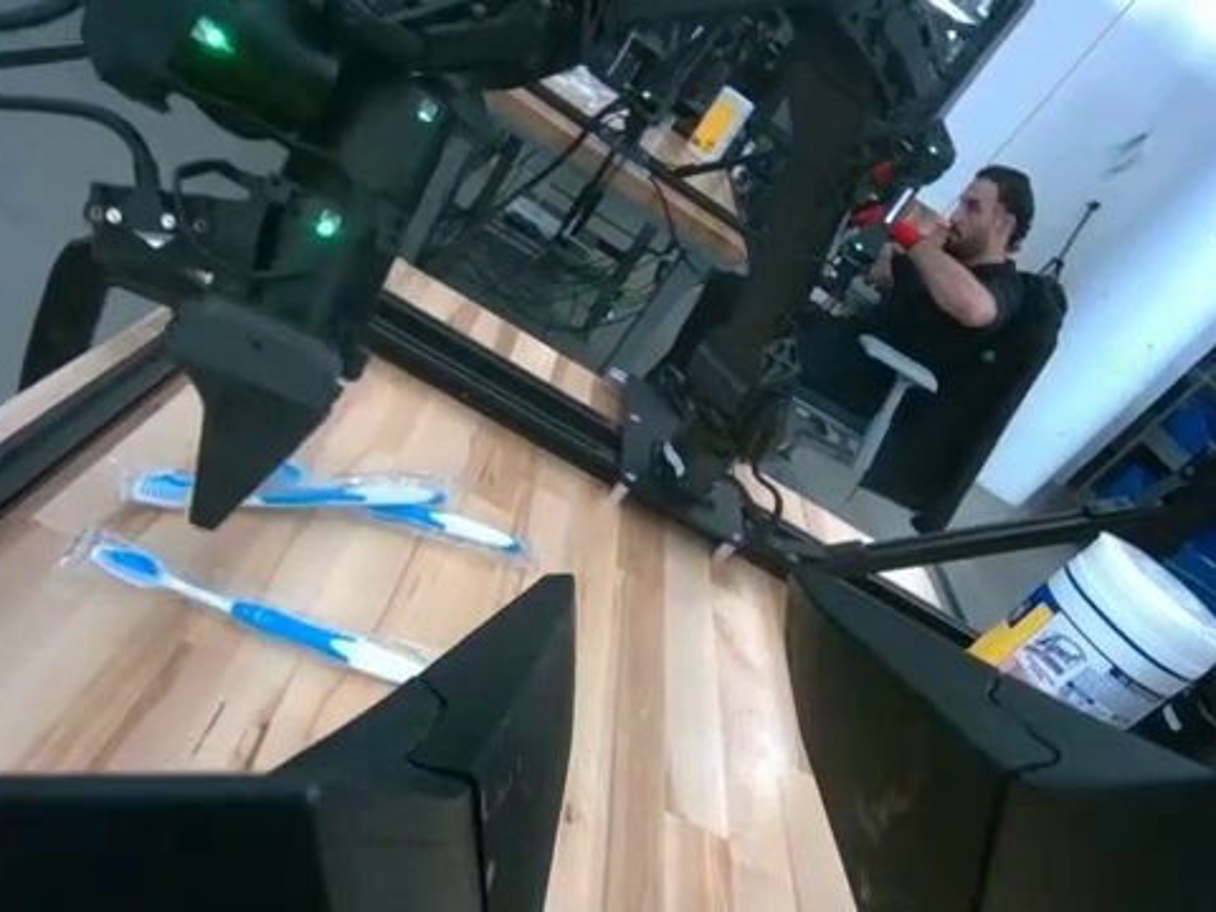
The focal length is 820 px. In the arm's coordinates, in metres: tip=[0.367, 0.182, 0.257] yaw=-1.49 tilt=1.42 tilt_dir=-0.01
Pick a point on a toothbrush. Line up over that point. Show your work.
Toothbrush: pixel (122, 561)
Spot straight below the gripper: below the image
Offset right in the image ≈ -0.132 m
Offset up in the image ≈ 0.223 m
Image right, in the arm's axes = (cos(yaw), sin(yaw)) = (cos(-1.49), sin(-1.49)) = (0.081, -0.997)
Image up, in the arm's axes = (-sin(yaw), cos(yaw)) = (0.997, 0.081)
Move = offset right × image right + offset up × image up = -0.132 × (0.081, -0.997) + 0.223 × (0.997, 0.081) = (0.212, 0.150) m
Goal = tip + move = (0.367, 0.182) + (0.212, 0.150) = (0.579, 0.332) m
Distance to move = √(0.212² + 0.150²) = 0.260 m
Lined up before moving (within 0.02 m)? 0.260 ≥ 0.02, so no
